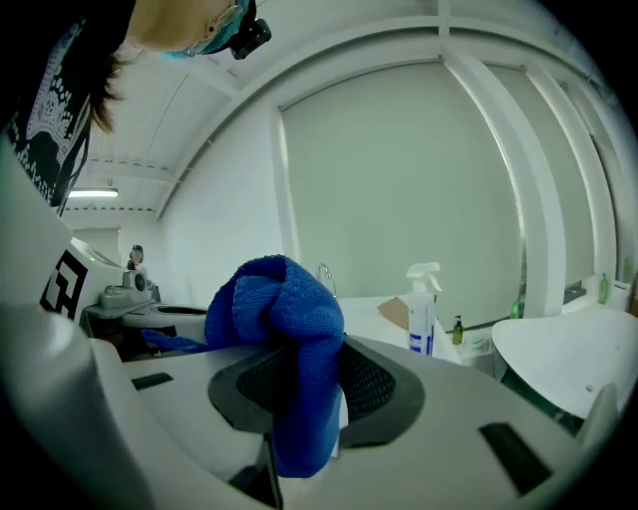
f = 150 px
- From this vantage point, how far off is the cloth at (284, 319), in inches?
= 2.9
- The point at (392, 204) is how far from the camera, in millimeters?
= 791
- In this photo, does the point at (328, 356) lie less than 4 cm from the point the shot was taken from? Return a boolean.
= false
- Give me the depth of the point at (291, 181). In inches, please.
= 39.7
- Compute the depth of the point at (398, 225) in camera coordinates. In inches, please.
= 31.1
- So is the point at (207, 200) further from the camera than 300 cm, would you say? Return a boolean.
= false
